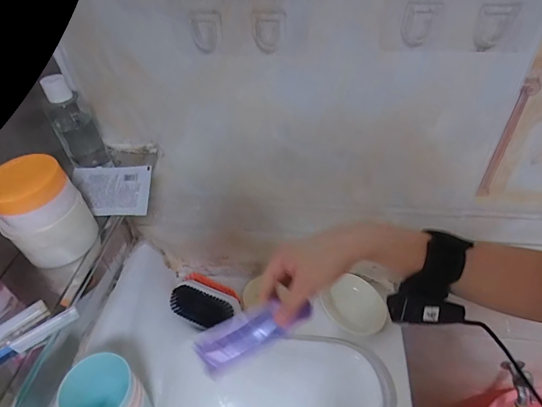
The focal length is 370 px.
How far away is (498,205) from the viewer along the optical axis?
0.548 meters

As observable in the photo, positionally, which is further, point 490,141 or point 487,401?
point 487,401

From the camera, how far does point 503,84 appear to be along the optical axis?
16.78 inches

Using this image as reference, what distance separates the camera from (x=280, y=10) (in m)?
0.395

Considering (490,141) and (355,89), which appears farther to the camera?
(490,141)

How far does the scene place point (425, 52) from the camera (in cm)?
40.0

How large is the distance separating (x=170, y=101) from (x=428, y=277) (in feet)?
1.232

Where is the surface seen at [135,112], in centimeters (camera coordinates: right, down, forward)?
(-18.4, -12.3, 50.7)

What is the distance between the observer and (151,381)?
562 mm

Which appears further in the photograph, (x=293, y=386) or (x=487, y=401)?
(x=487, y=401)

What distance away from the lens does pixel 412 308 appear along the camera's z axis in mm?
361

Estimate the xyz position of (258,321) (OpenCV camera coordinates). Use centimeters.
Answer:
(-1.3, 12.6, 39.6)

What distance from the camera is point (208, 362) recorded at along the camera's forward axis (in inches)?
15.89

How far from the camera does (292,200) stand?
0.584 metres

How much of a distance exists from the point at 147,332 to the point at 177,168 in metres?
0.270

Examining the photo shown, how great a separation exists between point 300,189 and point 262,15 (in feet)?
0.826

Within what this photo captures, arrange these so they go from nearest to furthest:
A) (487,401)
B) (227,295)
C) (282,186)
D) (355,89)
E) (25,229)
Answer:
(25,229) < (355,89) < (282,186) < (227,295) < (487,401)

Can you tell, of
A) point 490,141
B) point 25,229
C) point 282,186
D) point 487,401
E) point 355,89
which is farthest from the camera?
point 487,401

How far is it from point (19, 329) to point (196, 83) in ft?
1.065

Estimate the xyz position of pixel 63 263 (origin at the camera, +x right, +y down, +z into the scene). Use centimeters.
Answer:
(-21.8, 6.3, 39.1)

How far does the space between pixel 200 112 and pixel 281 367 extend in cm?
41.6

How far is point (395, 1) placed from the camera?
0.377 metres

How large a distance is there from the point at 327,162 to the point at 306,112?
0.288 feet
